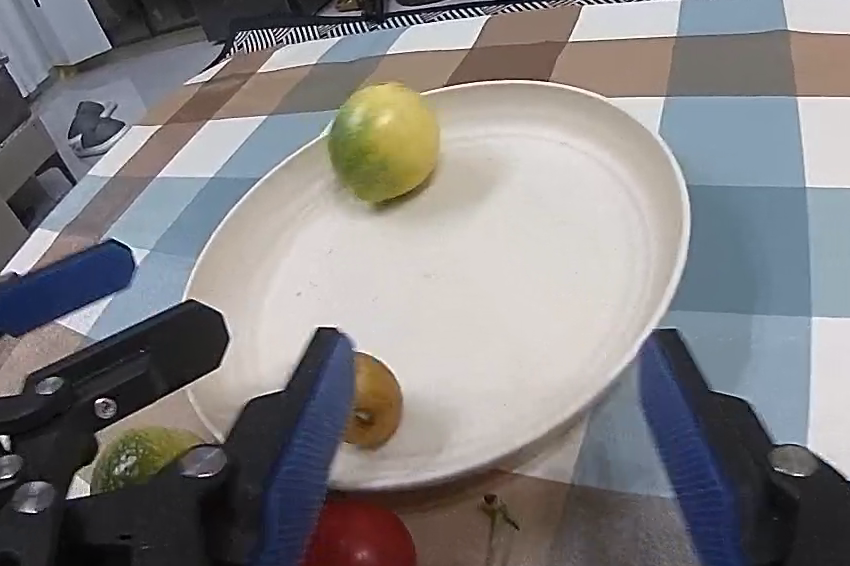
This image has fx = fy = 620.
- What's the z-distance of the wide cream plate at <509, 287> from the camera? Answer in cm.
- approx. 21.6 cm
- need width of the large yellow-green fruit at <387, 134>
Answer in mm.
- approx. 48 mm
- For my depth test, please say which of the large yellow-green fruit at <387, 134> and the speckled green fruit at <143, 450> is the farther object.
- the large yellow-green fruit
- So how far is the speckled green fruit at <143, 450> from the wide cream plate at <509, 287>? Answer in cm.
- approx. 13.4 cm
